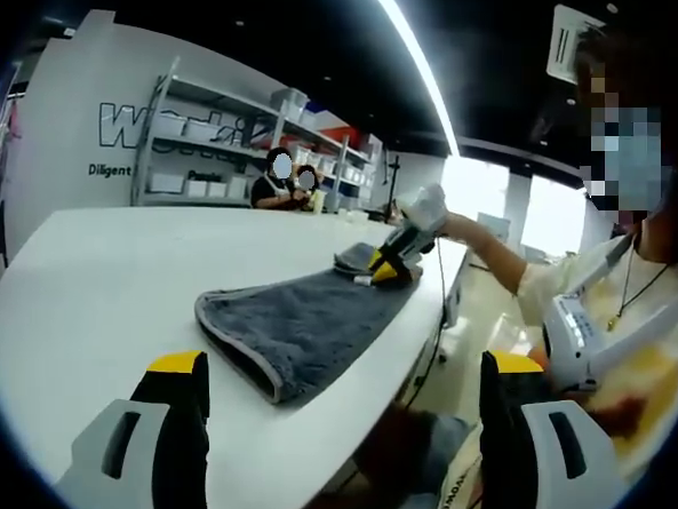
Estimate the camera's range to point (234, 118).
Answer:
262 cm
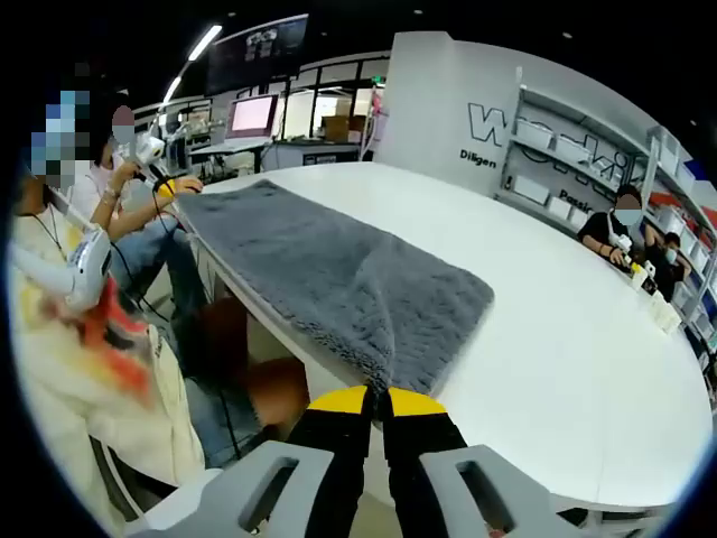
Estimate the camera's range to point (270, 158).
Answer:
248 cm
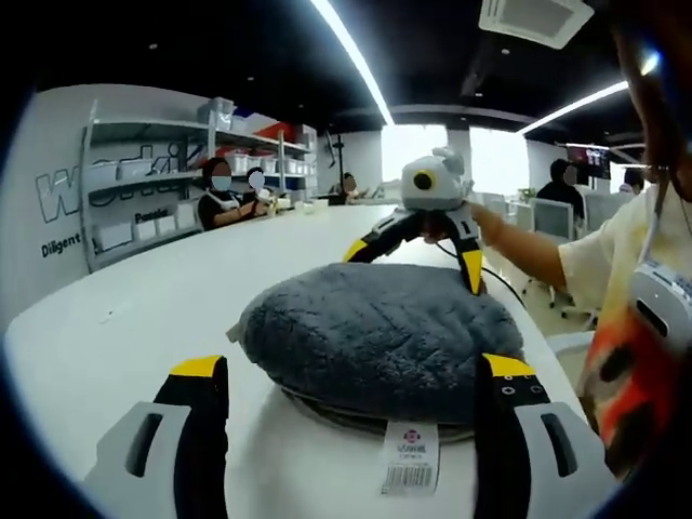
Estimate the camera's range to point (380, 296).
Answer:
16 cm
